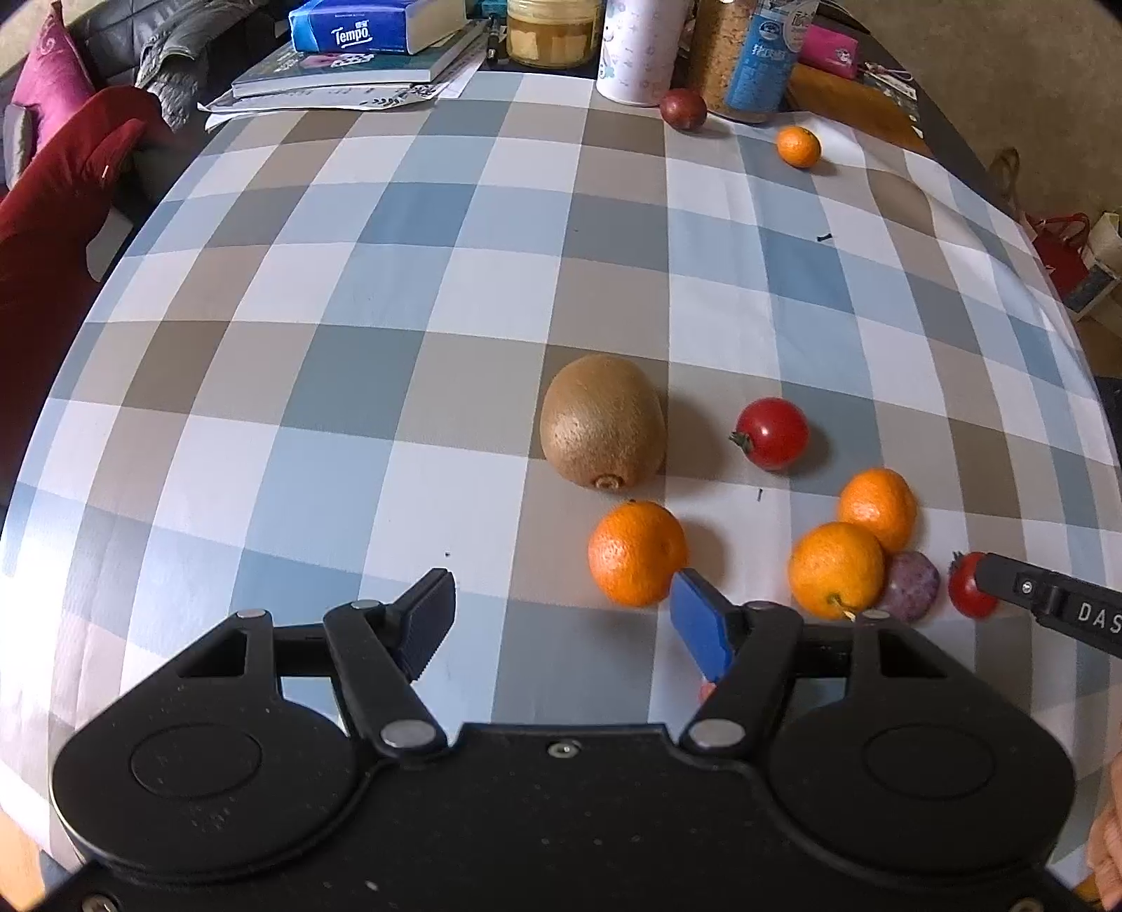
<question>If a cover slid in from the right edge of the image, would the red tomato at x=773, y=432 be hidden after or before the kiwi at x=602, y=426?</question>
<answer>Before.</answer>
<question>Looking from the camera, where would a wedge on the red tomato at x=773, y=432 stop it from drifting sideways into the kiwi at x=602, y=426, right or left?</question>
<answer>Left.</answer>
